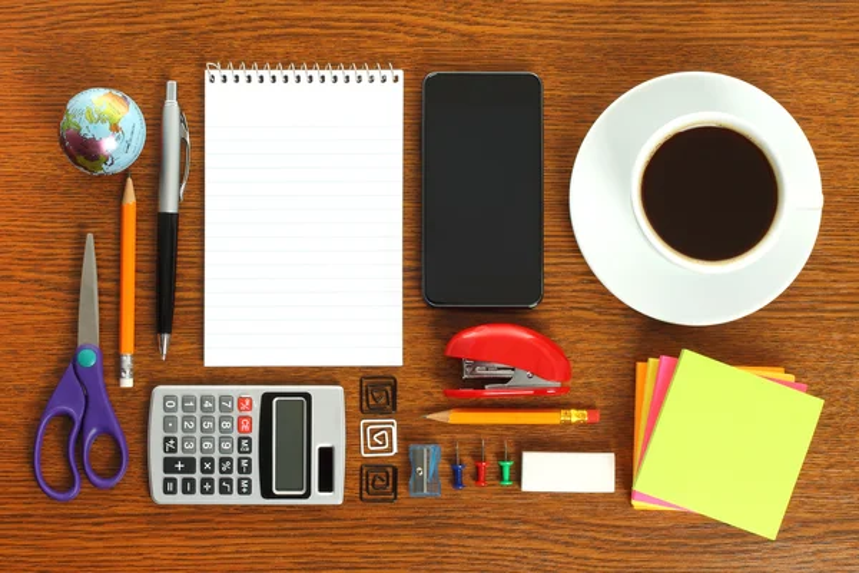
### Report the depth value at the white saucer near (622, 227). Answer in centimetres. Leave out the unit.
60.9

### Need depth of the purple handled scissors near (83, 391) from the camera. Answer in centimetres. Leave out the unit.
62.7

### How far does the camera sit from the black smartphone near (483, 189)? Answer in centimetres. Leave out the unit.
62.7

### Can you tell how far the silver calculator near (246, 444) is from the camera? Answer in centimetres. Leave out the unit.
63.0

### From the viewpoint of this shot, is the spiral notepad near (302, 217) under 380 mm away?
Nope

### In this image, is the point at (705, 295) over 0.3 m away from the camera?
Yep

